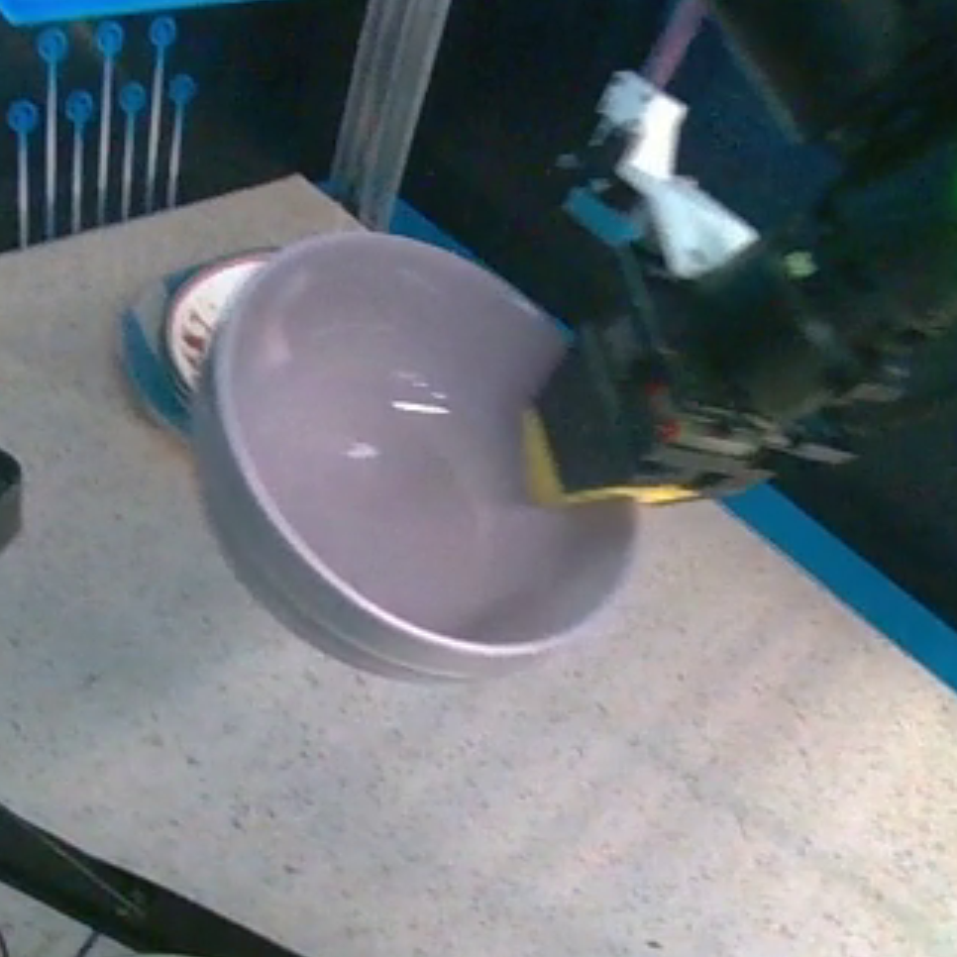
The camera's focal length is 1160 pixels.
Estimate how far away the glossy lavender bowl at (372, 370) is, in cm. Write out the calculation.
True size ≈ 15.1 cm
Edges: (311, 241), (488, 676)
Size in pixels = sqrt((488 - 311)^2 + (676 - 241)^2) = 470 px
Distance = focal length * true size / size in pixels = 1160 * 15.1 / 470 = 37.3 cm
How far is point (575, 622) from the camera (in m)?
0.372
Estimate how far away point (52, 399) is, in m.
0.629
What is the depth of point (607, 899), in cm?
54.2
